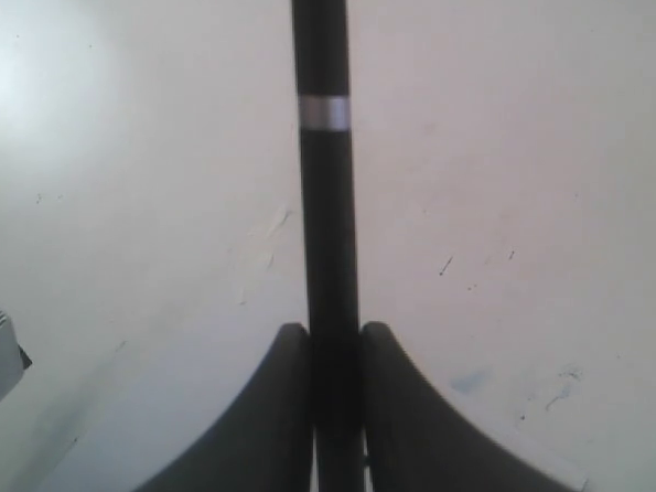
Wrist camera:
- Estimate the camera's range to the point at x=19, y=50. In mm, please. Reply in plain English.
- From where the picture was taken, the point at x=19, y=50 is about 499 millimeters away.
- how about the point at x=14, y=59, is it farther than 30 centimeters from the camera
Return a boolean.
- true
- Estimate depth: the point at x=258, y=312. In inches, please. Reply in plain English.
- From the viewpoint of this photo, the point at x=258, y=312 is 12.5 inches away.
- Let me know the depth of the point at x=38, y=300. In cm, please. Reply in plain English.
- Along the camera's viewing axis, the point at x=38, y=300 is 34.4 centimeters out.
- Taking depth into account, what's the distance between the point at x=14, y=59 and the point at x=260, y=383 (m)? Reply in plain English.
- The distance separating the point at x=14, y=59 and the point at x=260, y=383 is roughly 0.522 meters.
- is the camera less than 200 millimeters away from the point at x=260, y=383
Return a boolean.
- true
